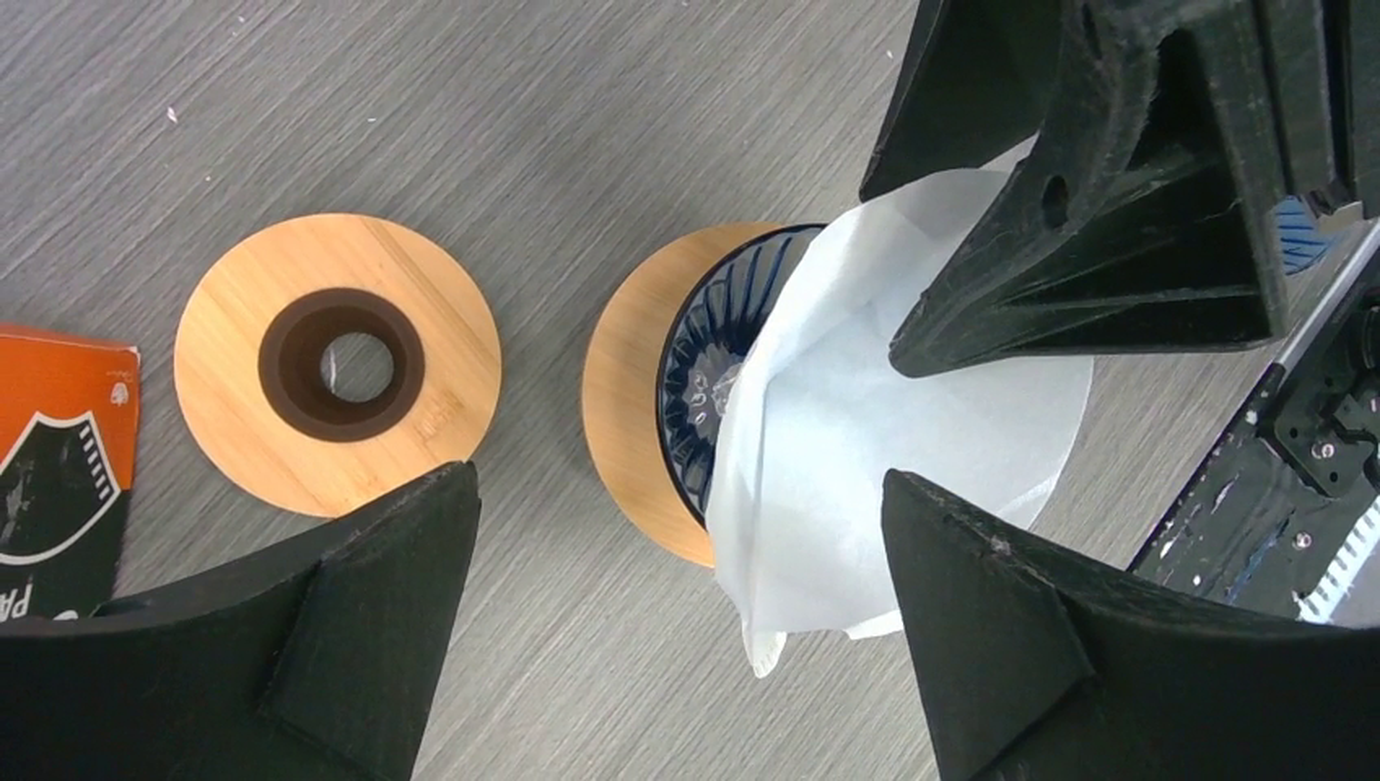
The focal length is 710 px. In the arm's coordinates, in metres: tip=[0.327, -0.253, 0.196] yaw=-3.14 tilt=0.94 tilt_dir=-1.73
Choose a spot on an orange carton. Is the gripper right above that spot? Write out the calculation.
Orange carton: at (57, 464)
Where the gripper would land: (627, 462)
Error right in the image ≈ -0.187 m
Error up in the image ≈ -0.001 m
Image right, in the arm's axes = (cos(yaw), sin(yaw)) = (cos(-3.14), sin(-3.14)) = (-1.000, -0.002)
Image up, in the arm's axes = (-sin(yaw), cos(yaw)) = (0.002, -1.000)
Move = error right × image right + error up × image up = -0.187 × (-1.000, -0.002) + (-0.001) × (0.002, -1.000) = (0.187, 0.001) m
Target = tip + move = (0.327, -0.253) + (0.187, 0.001) = (0.514, -0.252) m
Distance to move = √(0.187² + 0.001²) = 0.187 m
Lined up (within 0.02 m)? 0.187 ≥ 0.02, so no
